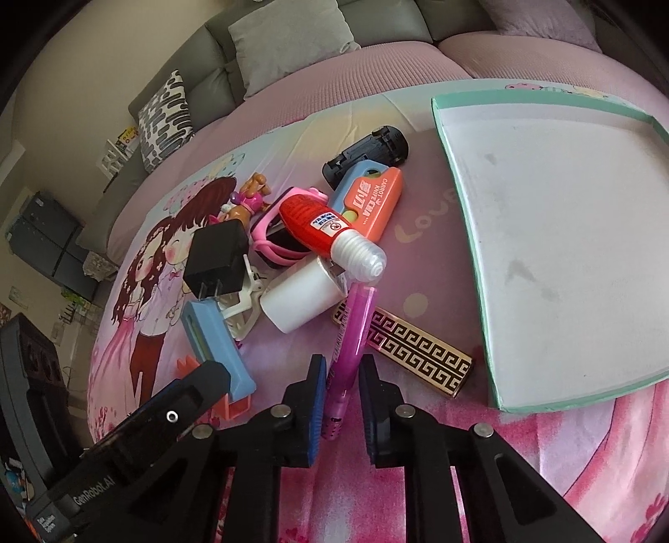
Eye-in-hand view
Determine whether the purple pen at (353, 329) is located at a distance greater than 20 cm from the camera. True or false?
False

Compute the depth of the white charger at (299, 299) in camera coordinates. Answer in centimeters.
Roughly 13 cm

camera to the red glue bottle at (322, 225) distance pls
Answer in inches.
Roughly 5 in

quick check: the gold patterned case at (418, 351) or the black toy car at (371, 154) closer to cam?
The gold patterned case

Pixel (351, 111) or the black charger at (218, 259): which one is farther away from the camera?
Pixel (351, 111)

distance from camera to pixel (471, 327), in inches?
Roughly 5 in

